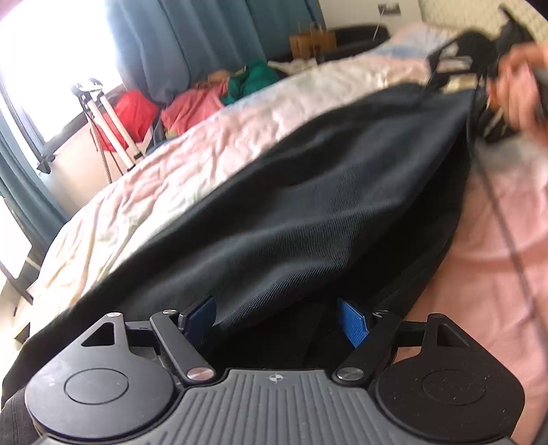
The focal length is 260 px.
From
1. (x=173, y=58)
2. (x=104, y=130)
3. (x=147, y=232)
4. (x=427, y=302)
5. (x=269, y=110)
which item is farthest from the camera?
(x=173, y=58)

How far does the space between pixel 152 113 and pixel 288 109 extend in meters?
0.954

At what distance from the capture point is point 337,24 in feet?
4.315

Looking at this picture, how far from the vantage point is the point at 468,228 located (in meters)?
0.184

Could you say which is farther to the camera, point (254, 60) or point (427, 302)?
point (254, 60)

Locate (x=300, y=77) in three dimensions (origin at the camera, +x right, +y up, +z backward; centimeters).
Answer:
(7.5, 51.2, -68.8)

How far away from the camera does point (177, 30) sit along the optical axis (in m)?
1.068

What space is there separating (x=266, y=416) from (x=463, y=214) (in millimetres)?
240

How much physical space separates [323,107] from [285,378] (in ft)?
1.779

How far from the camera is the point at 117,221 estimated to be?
0.372 meters

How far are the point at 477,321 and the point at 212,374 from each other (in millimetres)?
179

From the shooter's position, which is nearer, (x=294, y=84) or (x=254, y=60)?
(x=294, y=84)

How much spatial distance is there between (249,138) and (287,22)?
5.232 feet

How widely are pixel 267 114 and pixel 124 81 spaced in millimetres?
1183

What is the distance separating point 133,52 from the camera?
101.7 cm

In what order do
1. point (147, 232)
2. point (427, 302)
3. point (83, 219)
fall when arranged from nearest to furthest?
point (427, 302), point (147, 232), point (83, 219)

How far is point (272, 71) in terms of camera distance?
1.164 m

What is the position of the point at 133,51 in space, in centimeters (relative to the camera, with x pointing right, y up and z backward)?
(-83.3, 110.9, -101.5)

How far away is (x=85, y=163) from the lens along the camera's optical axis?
1.314 meters

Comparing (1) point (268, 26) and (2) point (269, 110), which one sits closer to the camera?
(2) point (269, 110)

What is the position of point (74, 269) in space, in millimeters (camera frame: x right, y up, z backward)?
(-318, -45, -311)

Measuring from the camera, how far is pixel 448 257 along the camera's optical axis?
176 mm
